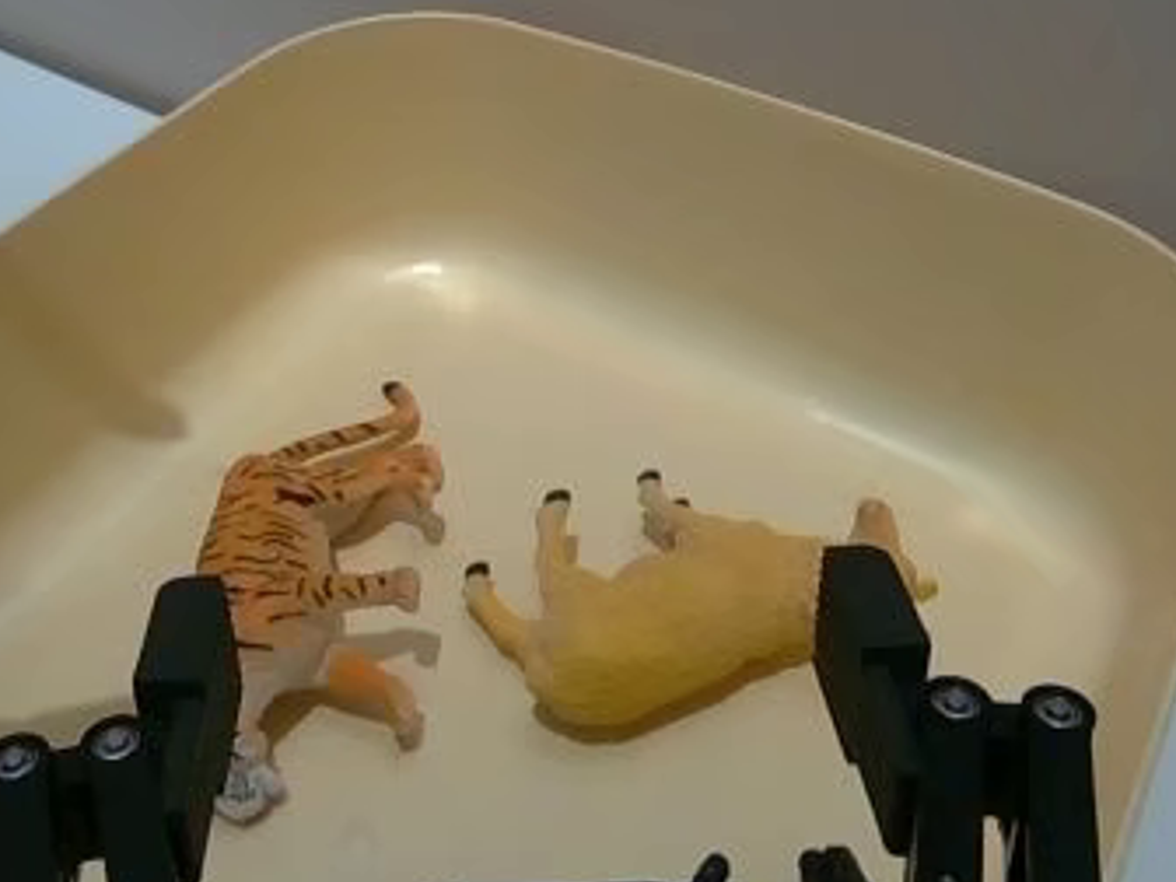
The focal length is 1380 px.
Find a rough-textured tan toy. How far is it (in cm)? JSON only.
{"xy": [631, 642], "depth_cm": 28.8}
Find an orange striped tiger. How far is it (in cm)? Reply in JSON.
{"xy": [313, 495], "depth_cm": 33.0}
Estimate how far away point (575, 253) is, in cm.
38.4
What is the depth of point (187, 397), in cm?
36.8
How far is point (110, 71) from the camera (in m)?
0.49
